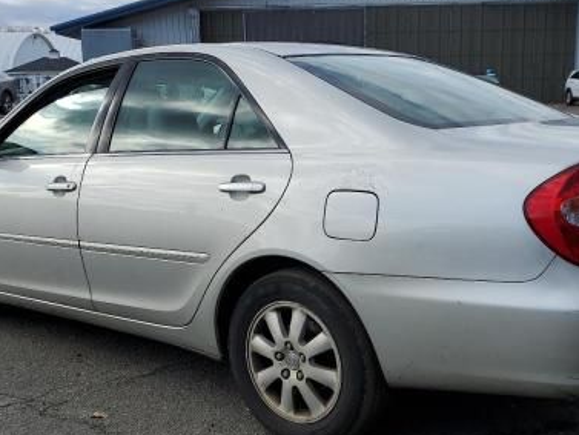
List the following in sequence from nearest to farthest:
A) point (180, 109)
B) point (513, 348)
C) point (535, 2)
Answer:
point (513, 348)
point (180, 109)
point (535, 2)

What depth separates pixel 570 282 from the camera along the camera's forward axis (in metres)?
2.55

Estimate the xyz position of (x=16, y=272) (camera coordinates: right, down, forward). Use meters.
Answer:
(-1.40, 0.28, 4.31)

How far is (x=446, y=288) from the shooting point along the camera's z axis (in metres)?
2.70

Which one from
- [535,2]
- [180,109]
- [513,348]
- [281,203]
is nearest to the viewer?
[513,348]

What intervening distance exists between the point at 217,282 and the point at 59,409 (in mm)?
995

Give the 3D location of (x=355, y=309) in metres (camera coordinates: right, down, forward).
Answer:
(0.23, 0.32, 2.90)

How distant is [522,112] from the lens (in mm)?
3639

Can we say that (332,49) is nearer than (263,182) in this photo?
No

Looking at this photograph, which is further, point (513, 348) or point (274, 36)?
point (274, 36)

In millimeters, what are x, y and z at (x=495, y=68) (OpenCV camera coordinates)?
(7574, -5473, 31146)

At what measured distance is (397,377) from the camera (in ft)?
9.42

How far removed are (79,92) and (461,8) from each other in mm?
28558

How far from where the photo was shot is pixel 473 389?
275 cm

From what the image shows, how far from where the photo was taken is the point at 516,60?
102ft

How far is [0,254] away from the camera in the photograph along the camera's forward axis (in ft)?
14.3

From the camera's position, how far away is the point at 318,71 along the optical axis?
341cm

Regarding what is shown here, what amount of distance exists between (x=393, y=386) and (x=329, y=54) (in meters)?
1.57

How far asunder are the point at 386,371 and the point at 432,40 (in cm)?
2958

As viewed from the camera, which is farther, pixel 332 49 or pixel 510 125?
pixel 332 49

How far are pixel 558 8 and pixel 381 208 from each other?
1206 inches

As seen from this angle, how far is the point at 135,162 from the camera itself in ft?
12.1

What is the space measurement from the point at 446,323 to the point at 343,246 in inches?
17.4
